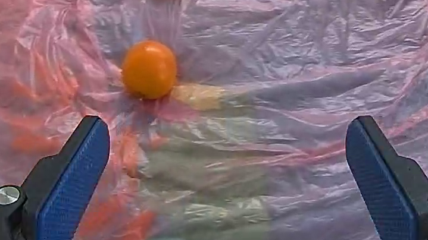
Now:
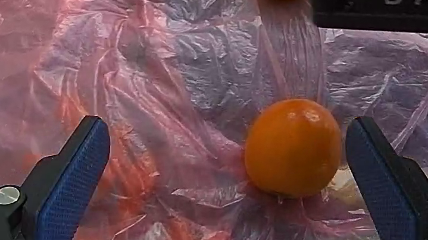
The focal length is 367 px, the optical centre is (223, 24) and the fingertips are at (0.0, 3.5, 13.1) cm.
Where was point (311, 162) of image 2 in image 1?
[150, 74]
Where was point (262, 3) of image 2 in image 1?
out of view
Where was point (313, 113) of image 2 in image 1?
[153, 48]
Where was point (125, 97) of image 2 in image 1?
[63, 47]
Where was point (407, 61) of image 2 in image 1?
[240, 18]
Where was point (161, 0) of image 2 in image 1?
out of view
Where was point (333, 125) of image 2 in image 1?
[167, 55]
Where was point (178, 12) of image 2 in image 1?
[98, 0]
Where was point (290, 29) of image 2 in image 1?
[163, 4]
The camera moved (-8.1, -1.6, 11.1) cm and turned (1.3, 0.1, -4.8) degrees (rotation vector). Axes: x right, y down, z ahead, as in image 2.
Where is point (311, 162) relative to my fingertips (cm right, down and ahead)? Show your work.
Same point in image 1: (150, 74)
Lens distortion: large, but it mostly cancels out here
With the camera's turn undone = (150, 74) rotated by (-1.3, -0.1, 4.8) degrees = (145, 76)
Parallax in x = 145 - 311 = -166 px
Pixels from centre = 145 - 223 = -78 px
Depth = (focal length * move right - pixels from centre * move ahead) / parallax = (367 * (-8.1) - (-78) * 11.1) / (-166) = (-2972.7 - (-865.8)) / (-166) = -2106.9 / (-166) = 12.7 cm
Right of the camera ~ 3.2 cm
Down from the camera ~ 5.1 cm
Offset = (right, down, depth) - fingertips = (3.2, 5.1, 12.7) - (0.0, 3.5, 13.1) = (3.2, 1.6, -0.4) cm
Would closing now pinch that exact spot? maybe
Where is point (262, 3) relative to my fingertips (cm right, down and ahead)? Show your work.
Same point in image 1: out of view, so can't triangulate
Depth by eye ~ 19.4 cm
Right of the camera = (x - centre x) * depth / focal length = (262 - 223) * 19.4 / 367 = 2.1 cm
Down from the camera = (y - centre y) * depth / focal length = (3 - 24) * 19.4 / 367 = -1.1 cm
Offset = (right, down, depth) - fingertips = (2.1, -1.1, 19.4) - (0.0, 3.5, 13.1) = (2.1, -4.6, 6.3) cm
Would closing now pinch that exact spot? no
